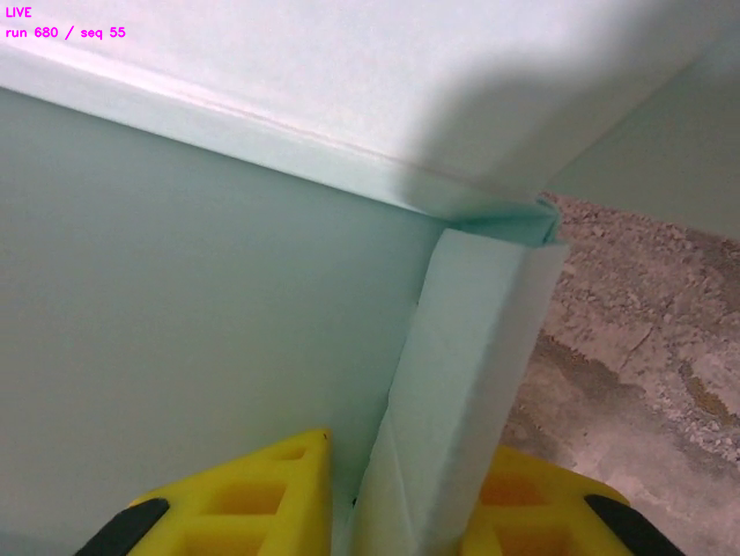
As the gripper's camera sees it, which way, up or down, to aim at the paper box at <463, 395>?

up

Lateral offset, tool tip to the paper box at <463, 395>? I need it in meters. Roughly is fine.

0.01 m to the right

